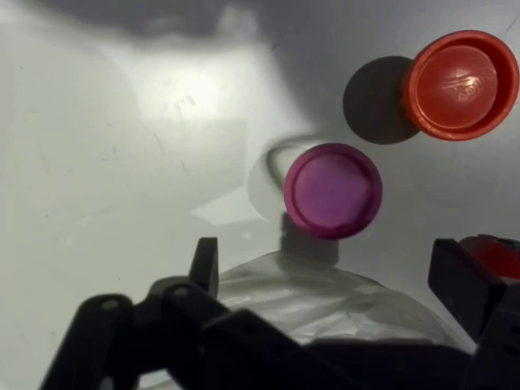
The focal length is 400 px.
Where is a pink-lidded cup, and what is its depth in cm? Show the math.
Pixel: (332, 192)
Endpoints: (283, 191), (382, 191)
Span in the image = 382 - 283 = 99 px
Actual span: about 5.0 cm
Distance = focal length * actual span / span in the image = 400 * 5.0 / 99 = 20.2 cm
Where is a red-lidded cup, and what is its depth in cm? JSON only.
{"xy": [463, 86], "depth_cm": 19.3}
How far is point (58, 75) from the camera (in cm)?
26.6
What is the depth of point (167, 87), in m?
0.259
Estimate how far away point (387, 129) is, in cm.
24.8
